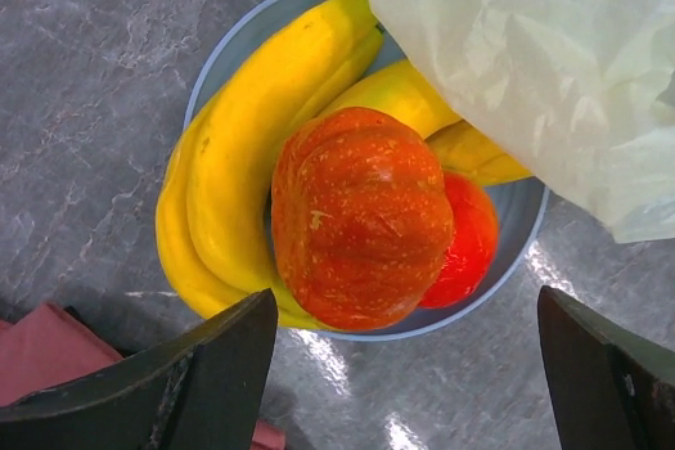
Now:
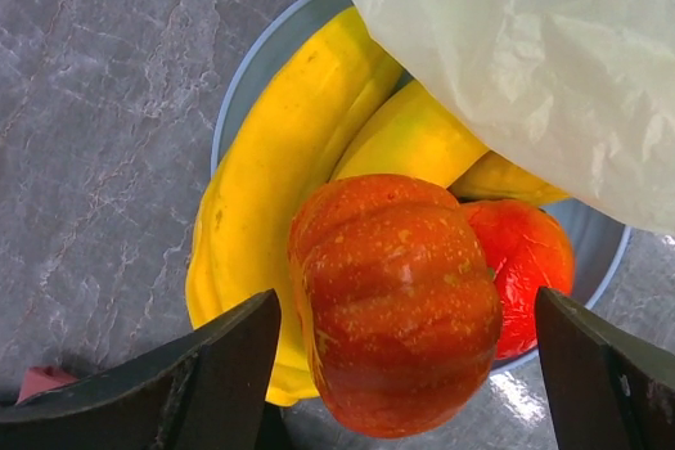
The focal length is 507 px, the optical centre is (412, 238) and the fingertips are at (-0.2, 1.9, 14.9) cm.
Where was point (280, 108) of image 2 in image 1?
[274, 60]
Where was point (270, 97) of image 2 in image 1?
[267, 50]
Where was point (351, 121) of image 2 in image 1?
[324, 94]
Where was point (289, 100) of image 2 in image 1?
[283, 56]
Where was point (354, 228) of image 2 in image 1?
[351, 135]
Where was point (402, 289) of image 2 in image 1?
[387, 182]
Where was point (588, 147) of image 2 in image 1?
[532, 117]
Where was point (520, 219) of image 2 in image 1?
[460, 185]
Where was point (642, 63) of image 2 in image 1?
[574, 60]
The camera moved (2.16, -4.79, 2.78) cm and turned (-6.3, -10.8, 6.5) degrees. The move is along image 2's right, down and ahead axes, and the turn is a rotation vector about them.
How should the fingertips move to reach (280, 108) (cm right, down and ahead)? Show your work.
In image 1: (274, 60)
Lens distortion: small
Without the rotation = (274, 60) rotated by (6.3, 10.8, -6.5) degrees = (347, 14)
Disparity in y = 14 − 108 = -94 px
Pixels from centre = 14 − 238 = -224 px
Depth = (focal length × move down − pixels from centre × move ahead) ÷ disparity = (507 × (-4.79) − (-224) × 2.78) ÷ (-94) = (-2428.53 − (-622.72)) ÷ (-94) = -1805.81 ÷ (-94) = 19.2 cm
Right of the camera = (x − centre x) × depth ÷ focal length = (280 − 412) × 19.2 ÷ 507 = -5.0 cm
Down from the camera = (y − centre y) × depth ÷ focal length = (108 − 238) × 19.2 ÷ 507 = -4.9 cm
Offset = (right, down, depth) − fingertips = (-5.0, -4.9, 19.2) − (-0.2, 1.9, 14.9) = (-4.8, -6.8, 4.3) cm
If I closed now, would that point be between the fingertips? no
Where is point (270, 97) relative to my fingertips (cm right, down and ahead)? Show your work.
In image 1: (267, 50)
Lens distortion: small
Without the rotation = (267, 50) rotated by (6.3, 10.8, -6.5) degrees = (339, 5)
Disparity in y = 5 − 97 = -92 px
Pixels from centre = 5 − 238 = -233 px
Depth = (focal length × move down − pixels from centre × move ahead) ÷ disparity = (507 × (-4.79) − (-233) × 2.78) ÷ (-92) = (-2428.53 − (-647.74)) ÷ (-92) = -1780.79 ÷ (-92) = 19.4 cm
Right of the camera = (x − centre x) × depth ÷ focal length = (270 − 412) × 19.4 ÷ 507 = -5.4 cm
Down from the camera = (y − centre y) × depth ÷ focal length = (97 − 238) × 19.4 ÷ 507 = -5.4 cm
Offset = (right, down, depth) − fingertips = (-5.4, -5.4, 19.4) − (-0.2, 1.9, 14.9) = (-5.2, -7.3, 4.5) cm
If I closed now, would that point be between the fingertips? no
